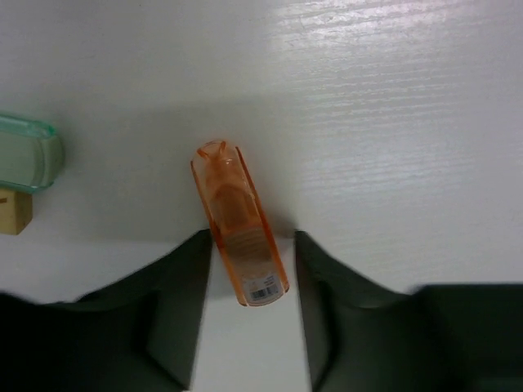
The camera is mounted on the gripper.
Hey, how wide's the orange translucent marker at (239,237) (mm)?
Just about 22 mm.
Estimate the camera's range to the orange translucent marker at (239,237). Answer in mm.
I'd say 123 mm.
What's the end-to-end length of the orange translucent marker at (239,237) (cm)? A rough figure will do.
7 cm, roughly.
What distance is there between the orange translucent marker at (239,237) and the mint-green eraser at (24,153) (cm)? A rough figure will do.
Approximately 9 cm.
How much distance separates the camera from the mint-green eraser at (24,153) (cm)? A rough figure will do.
The mint-green eraser at (24,153) sits about 12 cm away.
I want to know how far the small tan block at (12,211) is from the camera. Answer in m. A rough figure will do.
The depth is 0.12 m.
